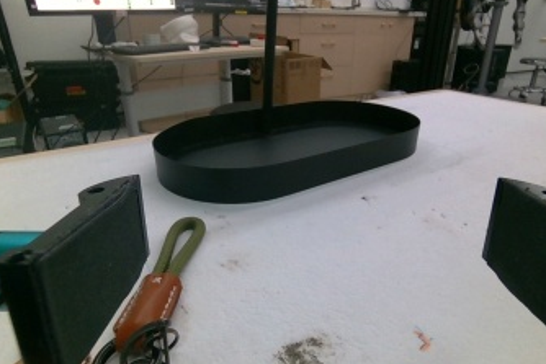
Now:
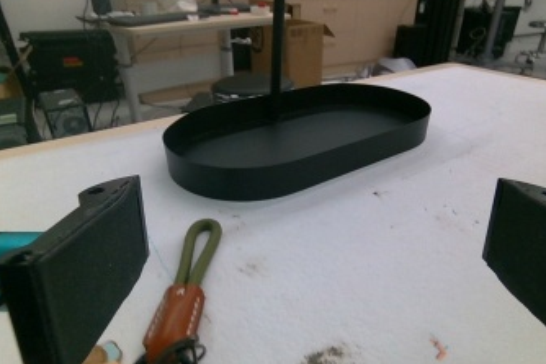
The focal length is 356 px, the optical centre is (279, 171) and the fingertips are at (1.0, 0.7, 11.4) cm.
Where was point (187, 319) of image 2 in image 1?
[161, 306]
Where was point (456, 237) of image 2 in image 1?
[444, 238]
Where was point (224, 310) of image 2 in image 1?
[202, 302]
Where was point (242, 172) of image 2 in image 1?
[229, 172]
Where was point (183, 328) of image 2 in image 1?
[156, 314]
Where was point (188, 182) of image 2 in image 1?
[177, 185]
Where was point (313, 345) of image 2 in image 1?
[291, 335]
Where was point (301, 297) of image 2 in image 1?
[282, 291]
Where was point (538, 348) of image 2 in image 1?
[527, 341]
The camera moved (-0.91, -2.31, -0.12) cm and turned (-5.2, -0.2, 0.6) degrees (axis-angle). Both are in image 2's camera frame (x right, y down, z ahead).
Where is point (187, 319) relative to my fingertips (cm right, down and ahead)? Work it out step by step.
Same point in image 1: (161, 306)
Lens distortion: small
Without the rotation = (161, 306) rotated by (5.2, 0.2, -0.6) degrees = (167, 271)
Disparity in y = 271 − 319 = -48 px
Pixels from centre = 271 − 171 = 100 px
Depth = (focal length × move down − pixels from centre × move ahead) ÷ disparity = (356 × (-2.31) − 100 × (-0.12)) ÷ (-48) = (-822.36 − (-12)) ÷ (-48) = -810.36 ÷ (-48) = 16.9 cm
Right of the camera = (x − centre x) × depth ÷ focal length = (187 − 279) × 16.9 ÷ 356 = -4.4 cm
Down from the camera = (y − centre y) × depth ÷ focal length = (319 − 171) × 16.9 ÷ 356 = 7.0 cm
From the fingertips = (right, down, depth) − fingertips = (-4.4, 7.0, 16.9) − (1.0, 0.7, 11.4) = (-5.4, 6.3, 5.5) cm
Between the fingers? no
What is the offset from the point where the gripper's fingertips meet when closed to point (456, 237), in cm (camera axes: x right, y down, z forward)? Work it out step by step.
Same point in image 1: (444, 238)
Lens distortion: small
Without the rotation = (444, 238) rotated by (5.2, 0.2, -0.6) degrees = (444, 203)
Disparity in y = 203 − 237 = -34 px
Pixels from centre = 203 − 171 = 32 px
Depth = (focal length × move down − pixels from centre × move ahead) ÷ disparity = (356 × (-2.31) − 32 × (-0.12)) ÷ (-34) = (-822.36 − (-3.84)) ÷ (-34) = -818.52 ÷ (-34) = 24.1 cm
Right of the camera = (x − centre x) × depth ÷ focal length = (456 − 279) × 24.1 ÷ 356 = 12.0 cm
Down from the camera = (y − centre y) × depth ÷ focal length = (237 − 171) × 24.1 ÷ 356 = 4.5 cm
From the fingertips = (right, down, depth) − fingertips = (12.0, 4.5, 24.1) − (1.0, 0.7, 11.4) = (11.0, 3.8, 12.7) cm
Between the fingers? no
